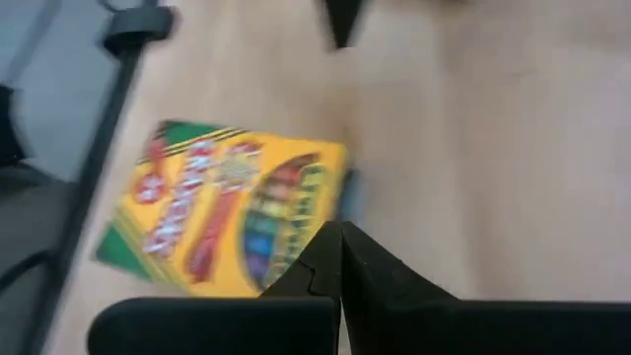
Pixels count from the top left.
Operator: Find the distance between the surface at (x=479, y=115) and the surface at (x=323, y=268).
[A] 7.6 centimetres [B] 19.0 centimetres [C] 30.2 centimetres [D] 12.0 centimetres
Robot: [D] 12.0 centimetres
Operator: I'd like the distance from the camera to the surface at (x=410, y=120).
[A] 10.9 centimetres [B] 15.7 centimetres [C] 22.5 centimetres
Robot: [B] 15.7 centimetres
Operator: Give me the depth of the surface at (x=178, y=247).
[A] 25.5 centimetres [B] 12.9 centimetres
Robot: [B] 12.9 centimetres
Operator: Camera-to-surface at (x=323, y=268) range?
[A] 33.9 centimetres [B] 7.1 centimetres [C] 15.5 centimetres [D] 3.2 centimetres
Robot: [B] 7.1 centimetres
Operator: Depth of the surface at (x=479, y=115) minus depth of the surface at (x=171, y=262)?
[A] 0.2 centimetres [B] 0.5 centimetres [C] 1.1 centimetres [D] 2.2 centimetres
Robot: [D] 2.2 centimetres
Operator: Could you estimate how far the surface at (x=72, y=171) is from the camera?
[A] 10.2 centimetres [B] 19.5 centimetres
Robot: [B] 19.5 centimetres
